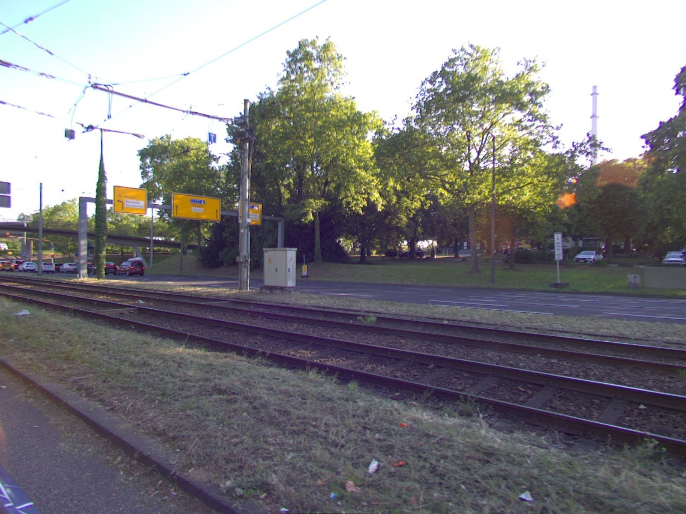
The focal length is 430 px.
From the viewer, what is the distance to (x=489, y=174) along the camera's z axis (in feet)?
106

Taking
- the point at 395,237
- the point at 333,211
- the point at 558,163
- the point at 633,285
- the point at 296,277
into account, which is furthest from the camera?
the point at 333,211

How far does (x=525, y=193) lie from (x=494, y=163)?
7.00m

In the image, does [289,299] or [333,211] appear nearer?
[289,299]

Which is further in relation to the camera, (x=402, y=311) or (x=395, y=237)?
(x=395, y=237)

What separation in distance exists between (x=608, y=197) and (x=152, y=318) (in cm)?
6250

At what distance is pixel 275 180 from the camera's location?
45.7 metres

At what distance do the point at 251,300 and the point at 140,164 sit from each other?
60.5m

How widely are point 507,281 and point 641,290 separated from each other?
809 cm

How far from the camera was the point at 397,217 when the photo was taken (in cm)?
4421

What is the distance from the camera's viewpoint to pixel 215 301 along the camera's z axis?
1592 cm

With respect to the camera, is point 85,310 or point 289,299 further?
point 289,299

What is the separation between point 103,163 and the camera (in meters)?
28.1

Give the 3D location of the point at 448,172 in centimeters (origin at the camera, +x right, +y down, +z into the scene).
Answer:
(779, -608, 3186)

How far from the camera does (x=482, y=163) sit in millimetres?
30598

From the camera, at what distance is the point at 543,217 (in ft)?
105

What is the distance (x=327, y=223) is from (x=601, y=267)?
93.3ft

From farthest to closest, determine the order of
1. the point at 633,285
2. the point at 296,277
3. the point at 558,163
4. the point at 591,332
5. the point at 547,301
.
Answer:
the point at 558,163
the point at 633,285
the point at 547,301
the point at 296,277
the point at 591,332

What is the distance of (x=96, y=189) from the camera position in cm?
2762

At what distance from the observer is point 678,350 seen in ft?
23.9

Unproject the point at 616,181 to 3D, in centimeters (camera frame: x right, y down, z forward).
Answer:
(3855, -1040, 6164)

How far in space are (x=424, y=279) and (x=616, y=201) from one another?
39.2m

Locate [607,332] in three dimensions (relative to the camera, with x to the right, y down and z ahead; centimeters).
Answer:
(528, 146, 875)
